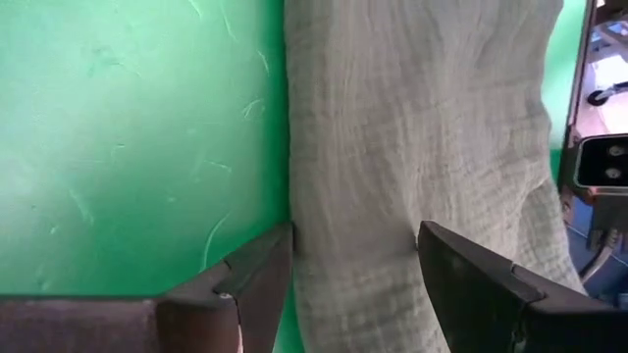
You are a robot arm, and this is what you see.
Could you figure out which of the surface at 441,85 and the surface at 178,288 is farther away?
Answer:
the surface at 441,85
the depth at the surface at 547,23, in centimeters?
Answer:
18.8 centimeters
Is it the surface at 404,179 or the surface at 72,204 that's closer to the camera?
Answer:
the surface at 72,204
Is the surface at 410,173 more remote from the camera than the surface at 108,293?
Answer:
yes
